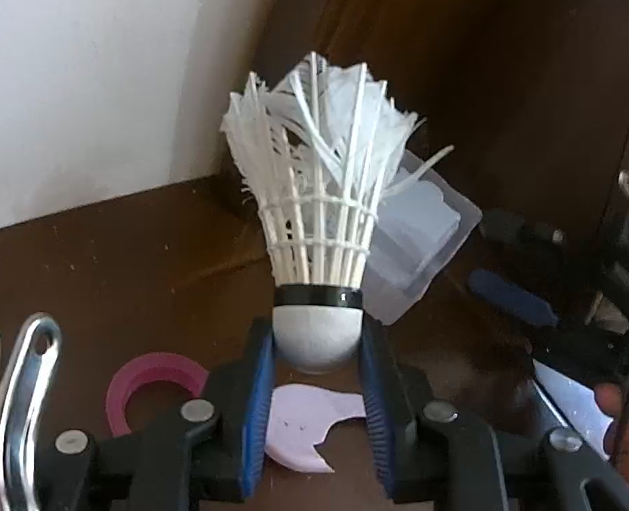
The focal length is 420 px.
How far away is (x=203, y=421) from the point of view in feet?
0.252

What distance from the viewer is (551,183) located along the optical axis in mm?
253

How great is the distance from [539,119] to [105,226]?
0.277 meters

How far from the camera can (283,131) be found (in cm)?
11.0

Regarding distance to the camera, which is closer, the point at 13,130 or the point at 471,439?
the point at 471,439

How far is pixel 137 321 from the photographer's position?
17.0cm

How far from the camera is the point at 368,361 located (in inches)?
4.00

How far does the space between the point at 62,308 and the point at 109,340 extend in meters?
0.026

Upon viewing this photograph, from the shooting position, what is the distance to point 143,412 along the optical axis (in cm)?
14.4

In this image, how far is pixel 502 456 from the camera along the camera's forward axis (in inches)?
2.76

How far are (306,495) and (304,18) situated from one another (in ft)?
0.642

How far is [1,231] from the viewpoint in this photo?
0.164 meters

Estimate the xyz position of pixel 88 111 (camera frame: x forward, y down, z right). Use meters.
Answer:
(0.156, -0.062, -0.100)

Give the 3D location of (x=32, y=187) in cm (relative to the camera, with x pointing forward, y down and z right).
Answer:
(16.4, -3.0, -13.5)

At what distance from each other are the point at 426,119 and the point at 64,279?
27.1 centimetres

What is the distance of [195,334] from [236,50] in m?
0.135

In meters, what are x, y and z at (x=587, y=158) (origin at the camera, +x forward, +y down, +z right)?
(0.228, -0.061, 0.182)

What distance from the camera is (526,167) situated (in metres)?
0.264

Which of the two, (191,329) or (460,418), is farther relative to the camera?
(191,329)

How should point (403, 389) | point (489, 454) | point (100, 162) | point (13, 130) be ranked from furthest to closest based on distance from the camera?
point (100, 162), point (13, 130), point (403, 389), point (489, 454)

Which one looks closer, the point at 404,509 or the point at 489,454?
the point at 489,454

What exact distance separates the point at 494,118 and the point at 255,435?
0.271m

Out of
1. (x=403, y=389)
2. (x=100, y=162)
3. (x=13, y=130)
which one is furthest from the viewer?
(x=100, y=162)
